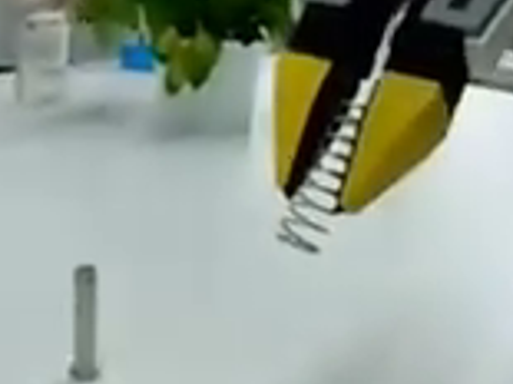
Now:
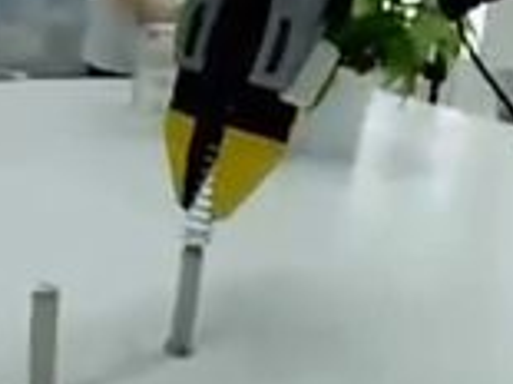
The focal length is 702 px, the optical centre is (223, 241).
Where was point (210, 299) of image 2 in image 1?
[108, 317]
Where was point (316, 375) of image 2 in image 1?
out of view
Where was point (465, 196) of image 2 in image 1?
hidden
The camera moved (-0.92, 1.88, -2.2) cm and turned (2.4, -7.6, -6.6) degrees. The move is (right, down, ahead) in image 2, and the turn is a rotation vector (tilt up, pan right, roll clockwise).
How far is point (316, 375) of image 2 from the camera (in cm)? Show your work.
Match in image 1: out of view, so can't triangulate
Estimated depth ≈ 37.0 cm
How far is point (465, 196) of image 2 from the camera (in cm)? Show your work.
Match in image 1: hidden, so can't triangulate
Estimated depth ≈ 86.1 cm
